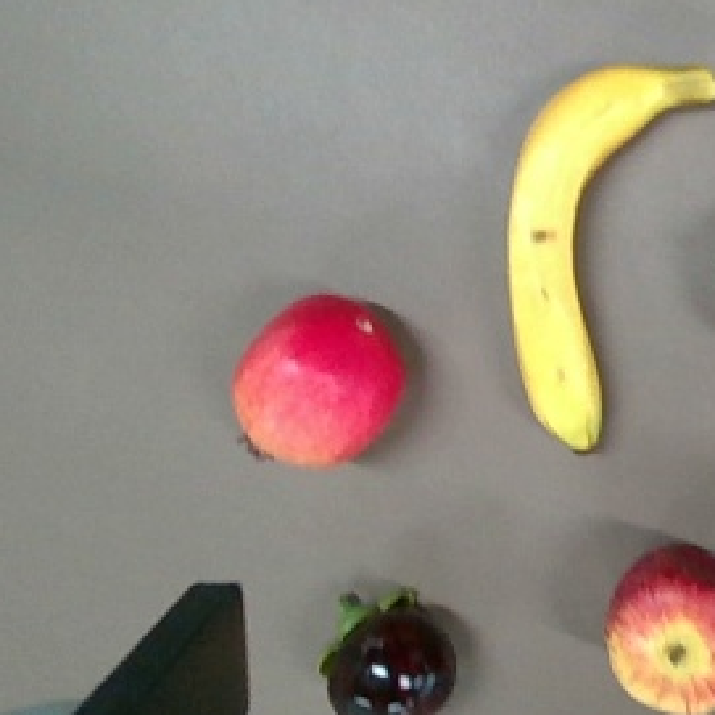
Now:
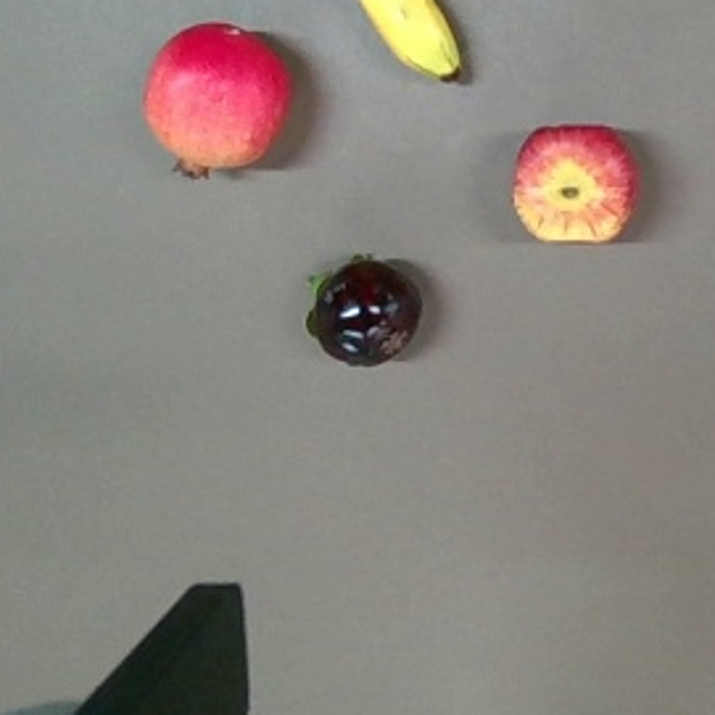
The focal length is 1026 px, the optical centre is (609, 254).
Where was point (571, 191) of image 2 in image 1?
[678, 652]
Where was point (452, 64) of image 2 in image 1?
[591, 440]
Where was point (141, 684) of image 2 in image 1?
on the gripper
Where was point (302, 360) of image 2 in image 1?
[297, 677]
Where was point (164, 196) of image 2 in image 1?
[216, 444]
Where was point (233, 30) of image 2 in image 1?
[366, 318]
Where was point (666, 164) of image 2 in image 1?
out of view
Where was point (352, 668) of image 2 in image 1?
out of view
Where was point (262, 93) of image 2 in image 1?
[372, 405]
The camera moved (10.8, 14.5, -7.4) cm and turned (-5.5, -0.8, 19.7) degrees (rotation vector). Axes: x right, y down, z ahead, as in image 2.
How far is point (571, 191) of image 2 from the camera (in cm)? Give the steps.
Match in image 1: (678, 652)
Lens distortion: small
With the camera's turn undone = (678, 652) rotated by (5.5, 0.8, -19.7) degrees = (800, 498)
Parallax in y = 498 - 191 = 307 px
Pixels from centre = 498 - 254 = 244 px
Depth = (focal length * move down - pixels from centre * move ahead) / parallax = (1026 * 14.5 - 244 * (-7.4)) / 307 = (14877 - (-1805.6)) / 307 = 16682.6 / 307 = 54.3 cm
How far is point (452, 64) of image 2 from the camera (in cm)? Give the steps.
Match in image 1: (591, 440)
Lens distortion: small
With the camera's turn undone = (591, 440) rotated by (5.5, 0.8, -19.7) degrees = (652, 334)
Parallax in y = 334 - 64 = 270 px
Pixels from centre = 334 - 254 = 80 px
Depth = (focal length * move down - pixels from centre * move ahead) / parallax = (1026 * 14.5 - 80 * (-7.4)) / 270 = (14877 - (-592)) / 270 = 15469 / 270 = 57.3 cm
